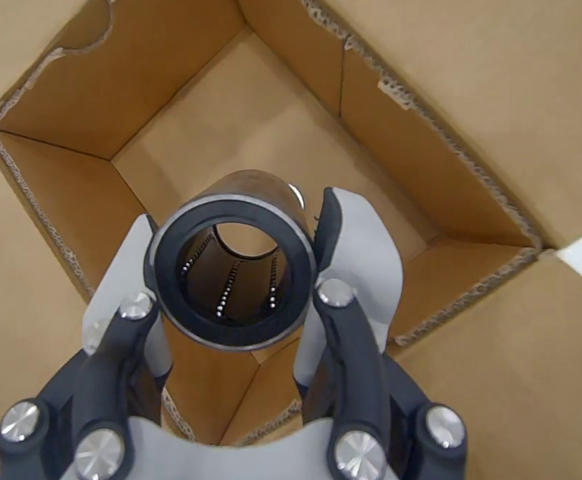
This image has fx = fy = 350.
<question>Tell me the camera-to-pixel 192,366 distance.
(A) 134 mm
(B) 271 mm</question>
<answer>B</answer>
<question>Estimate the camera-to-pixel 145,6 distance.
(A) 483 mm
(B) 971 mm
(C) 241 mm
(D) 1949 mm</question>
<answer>C</answer>
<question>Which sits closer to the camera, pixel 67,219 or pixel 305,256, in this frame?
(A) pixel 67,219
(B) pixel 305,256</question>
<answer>B</answer>
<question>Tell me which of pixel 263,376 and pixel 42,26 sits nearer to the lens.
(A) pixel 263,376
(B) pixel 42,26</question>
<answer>B</answer>
